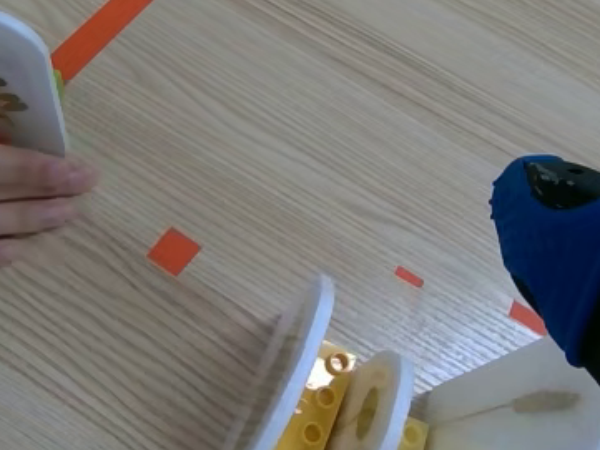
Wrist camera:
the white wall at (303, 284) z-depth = white wall not found
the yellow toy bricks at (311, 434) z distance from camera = 290 mm
